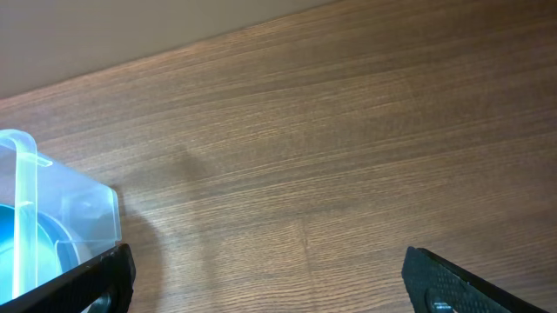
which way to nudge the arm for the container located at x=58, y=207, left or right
left

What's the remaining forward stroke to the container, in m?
0.135 metres

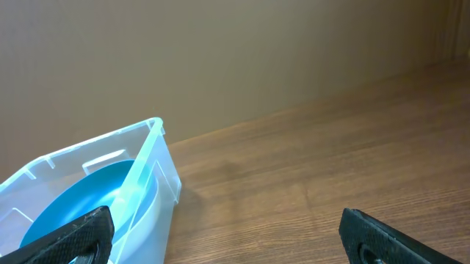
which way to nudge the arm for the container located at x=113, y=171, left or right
left

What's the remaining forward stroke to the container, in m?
0.293 metres

